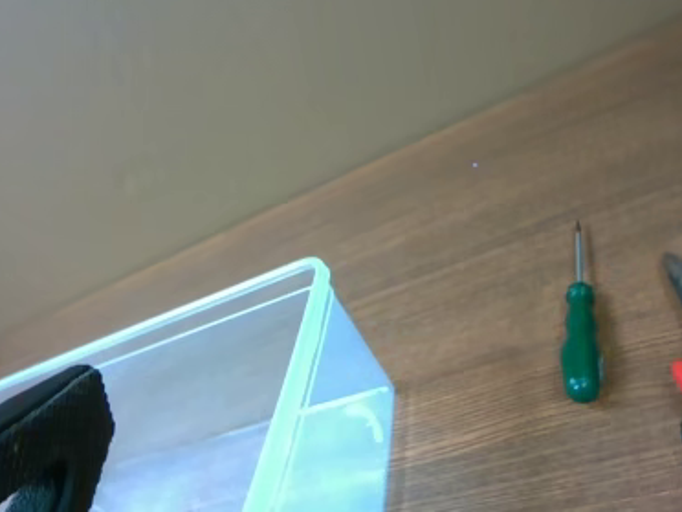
**Does the container @ (248, 384) lie left or right of the jaws?**
left

**How far forward along the approach axis does the screwdriver @ (582, 364) sit relative to the gripper's fingertips?**
15.0 cm

**What side-to-side motion aligns the claw with the screwdriver @ (582, 364)?**
right by 8.6 cm

